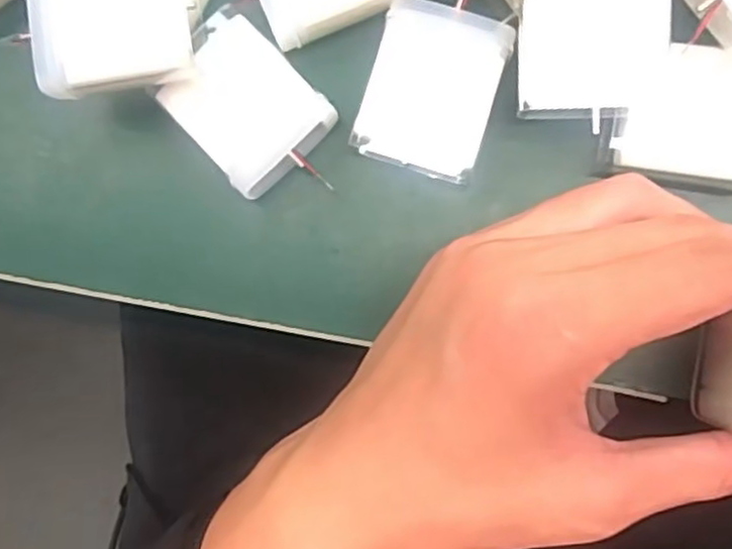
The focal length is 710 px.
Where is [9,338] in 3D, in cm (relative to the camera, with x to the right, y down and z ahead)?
(-51.8, 9.3, 101.5)

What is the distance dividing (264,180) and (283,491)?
100mm

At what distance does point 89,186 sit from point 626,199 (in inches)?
7.19

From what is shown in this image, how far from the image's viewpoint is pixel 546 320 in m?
0.168

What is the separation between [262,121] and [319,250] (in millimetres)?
48

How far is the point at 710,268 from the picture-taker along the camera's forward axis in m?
0.171

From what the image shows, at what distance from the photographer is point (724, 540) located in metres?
0.394

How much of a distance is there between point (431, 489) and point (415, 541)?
0.017m

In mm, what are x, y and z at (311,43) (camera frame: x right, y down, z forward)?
(-19, -79, 243)

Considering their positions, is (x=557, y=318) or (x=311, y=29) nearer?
(x=557, y=318)

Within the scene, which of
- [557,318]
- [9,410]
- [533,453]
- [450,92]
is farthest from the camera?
[9,410]

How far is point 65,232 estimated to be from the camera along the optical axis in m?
0.255

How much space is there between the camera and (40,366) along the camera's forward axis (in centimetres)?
104.6

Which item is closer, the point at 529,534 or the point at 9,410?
the point at 529,534

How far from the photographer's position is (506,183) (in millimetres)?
243

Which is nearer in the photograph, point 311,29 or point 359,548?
point 359,548

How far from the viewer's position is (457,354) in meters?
0.180

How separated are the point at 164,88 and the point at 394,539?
0.520 ft

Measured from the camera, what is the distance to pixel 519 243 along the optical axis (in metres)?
0.190

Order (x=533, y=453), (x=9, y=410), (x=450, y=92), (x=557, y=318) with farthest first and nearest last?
(x=9, y=410) > (x=450, y=92) > (x=533, y=453) > (x=557, y=318)

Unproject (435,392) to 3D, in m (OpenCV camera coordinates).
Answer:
(0.018, 0.030, 0.185)

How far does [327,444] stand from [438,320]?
56 mm

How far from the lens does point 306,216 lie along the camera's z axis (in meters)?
0.249
